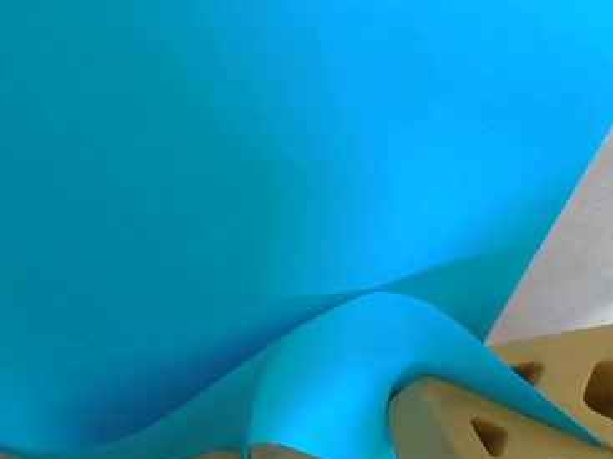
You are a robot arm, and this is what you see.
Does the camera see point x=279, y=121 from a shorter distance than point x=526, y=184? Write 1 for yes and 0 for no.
1
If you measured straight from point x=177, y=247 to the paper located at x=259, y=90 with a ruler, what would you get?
17 millimeters
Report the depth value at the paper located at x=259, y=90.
60 millimeters
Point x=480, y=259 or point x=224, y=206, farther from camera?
Point x=480, y=259
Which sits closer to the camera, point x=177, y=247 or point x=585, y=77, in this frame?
Point x=177, y=247
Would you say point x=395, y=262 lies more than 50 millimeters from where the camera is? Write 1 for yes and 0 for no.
1
